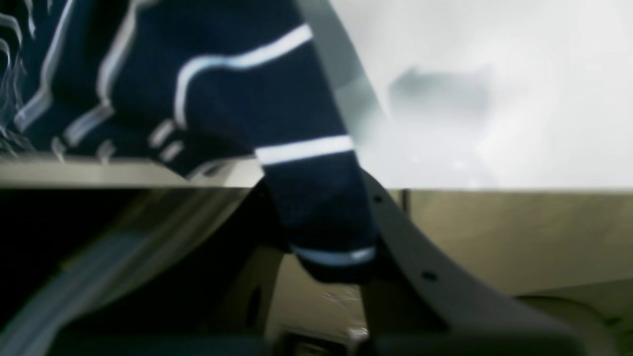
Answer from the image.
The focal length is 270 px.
**Question:** In the actual world, pixel (88, 304) is how far from pixel (56, 61) in inches?
**Answer:** 8.0 inches.

**Question:** Which has the larger distance to the camera, pixel (56, 61) or pixel (415, 104)?
**Answer:** Pixel (56, 61).

**Question:** Depth to pixel (47, 50), please. Measure in inches.
**Answer:** 6.3 inches.

